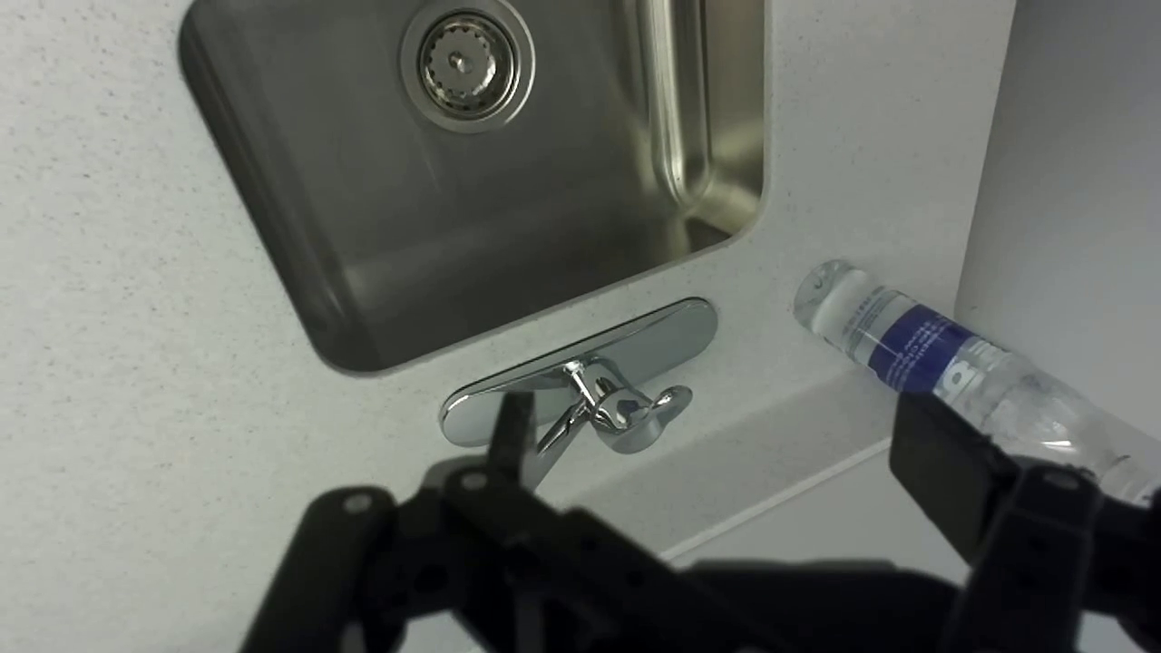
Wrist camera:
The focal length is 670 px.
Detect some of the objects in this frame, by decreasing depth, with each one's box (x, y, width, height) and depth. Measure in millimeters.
1. stainless steel sink: [180, 0, 586, 372], 594 mm
2. clear plastic water bottle: [794, 260, 367, 245], 560 mm
3. chrome faucet: [441, 299, 276, 188], 526 mm

